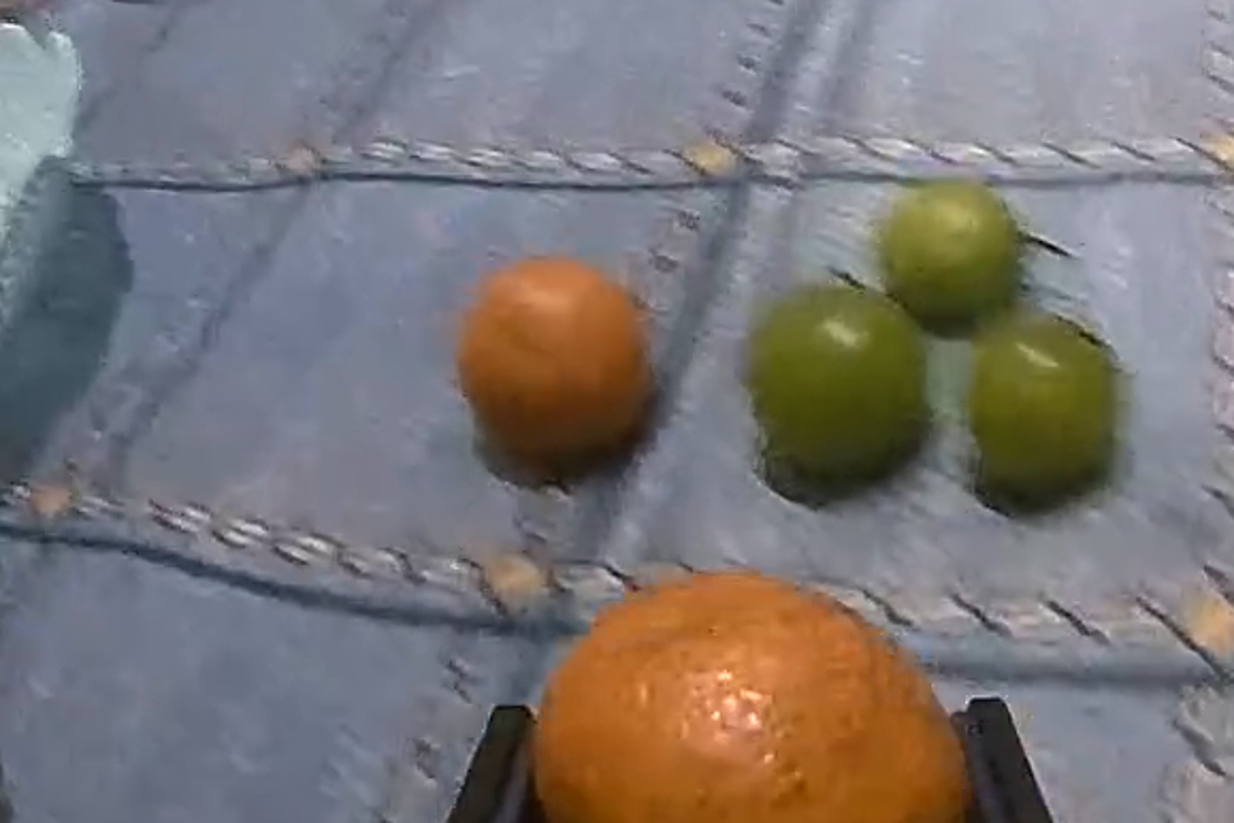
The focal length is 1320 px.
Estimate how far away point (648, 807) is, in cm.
9.8
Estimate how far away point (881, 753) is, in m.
0.099
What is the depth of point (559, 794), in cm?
10.4
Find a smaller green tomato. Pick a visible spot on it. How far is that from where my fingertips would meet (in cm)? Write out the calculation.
Where the fingertips would meet: at (761, 767), depth: about 12.9 cm
Smaller green tomato: at (1038, 369), depth: about 21.8 cm
Forward = object depth - fingertip depth = 21.8 - 12.9 = 8.9 cm
Right of the fingertips: about 4.7 cm
Down from the fingertips: about -4.2 cm
Distance = sqrt(forward^2 + right^2 + down^2) = sqrt(8.9^2 + 4.7^2 + (-4.2)^2) = 10.9 cm
